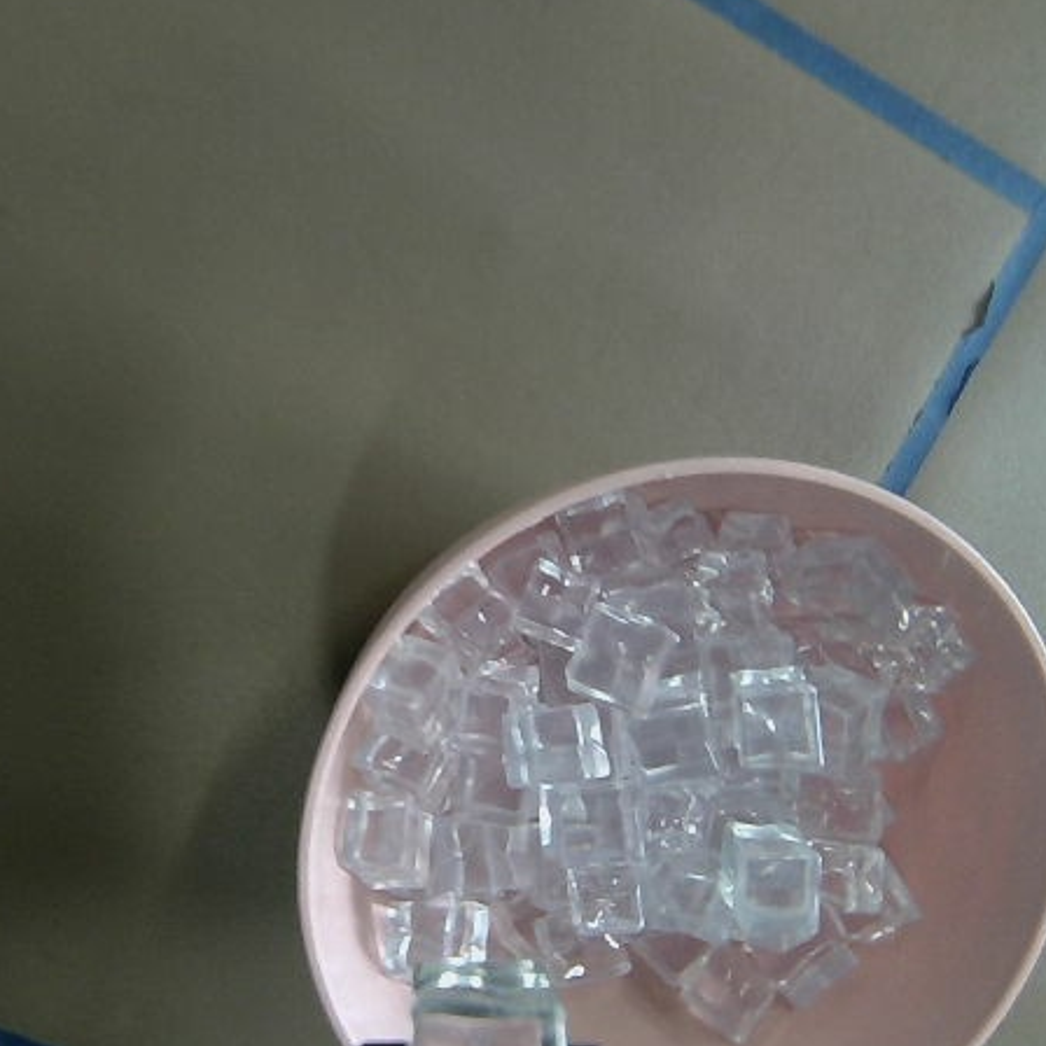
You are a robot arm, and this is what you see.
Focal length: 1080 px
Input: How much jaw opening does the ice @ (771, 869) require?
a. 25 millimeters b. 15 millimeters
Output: a
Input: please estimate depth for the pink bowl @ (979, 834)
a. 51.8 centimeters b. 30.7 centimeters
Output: b
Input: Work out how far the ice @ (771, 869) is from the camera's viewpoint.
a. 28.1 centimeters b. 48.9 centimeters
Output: a
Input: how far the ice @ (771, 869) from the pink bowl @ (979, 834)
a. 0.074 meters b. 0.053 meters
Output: a
